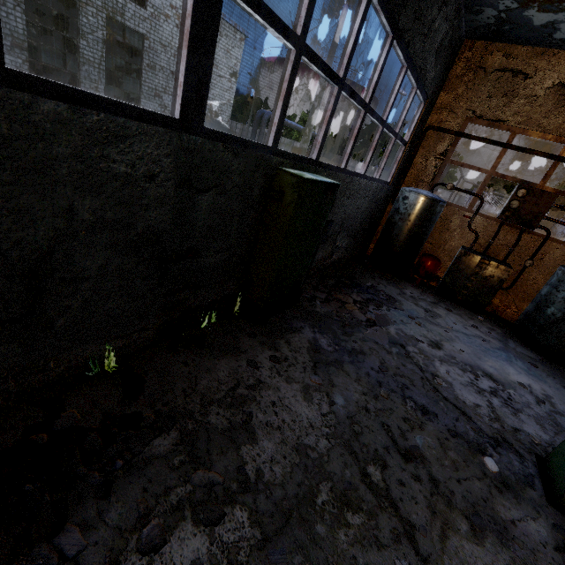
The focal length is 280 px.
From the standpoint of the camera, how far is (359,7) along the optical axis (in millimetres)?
3969

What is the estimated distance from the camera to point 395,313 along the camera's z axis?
692cm

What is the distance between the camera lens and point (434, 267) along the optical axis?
916cm

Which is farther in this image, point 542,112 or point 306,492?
point 542,112

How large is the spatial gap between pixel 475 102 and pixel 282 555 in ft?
36.8

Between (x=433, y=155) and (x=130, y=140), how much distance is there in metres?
9.73

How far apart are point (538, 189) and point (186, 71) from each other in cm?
948

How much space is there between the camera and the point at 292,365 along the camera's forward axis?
13.8 feet

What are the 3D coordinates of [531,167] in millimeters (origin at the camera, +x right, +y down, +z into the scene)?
(69220, -32090, 78688)

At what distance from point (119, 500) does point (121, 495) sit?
4cm

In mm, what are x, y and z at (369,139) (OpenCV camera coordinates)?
(13611, -22317, 44219)

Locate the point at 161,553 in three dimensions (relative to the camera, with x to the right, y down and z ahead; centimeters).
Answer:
(-87, 196, 204)

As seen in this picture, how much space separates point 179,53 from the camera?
241 centimetres

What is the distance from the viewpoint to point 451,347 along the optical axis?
246 inches

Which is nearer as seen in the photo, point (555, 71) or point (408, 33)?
point (408, 33)

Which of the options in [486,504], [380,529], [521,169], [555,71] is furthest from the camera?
[521,169]

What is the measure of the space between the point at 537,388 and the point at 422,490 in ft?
14.9

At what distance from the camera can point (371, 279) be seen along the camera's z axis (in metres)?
8.62

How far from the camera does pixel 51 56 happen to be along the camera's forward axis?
101ft

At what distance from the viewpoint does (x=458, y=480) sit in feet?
10.9

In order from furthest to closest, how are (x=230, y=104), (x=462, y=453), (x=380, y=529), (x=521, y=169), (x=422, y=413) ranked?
(x=521, y=169) > (x=230, y=104) > (x=422, y=413) > (x=462, y=453) > (x=380, y=529)

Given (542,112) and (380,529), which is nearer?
(380,529)

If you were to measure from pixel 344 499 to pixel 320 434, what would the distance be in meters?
0.66
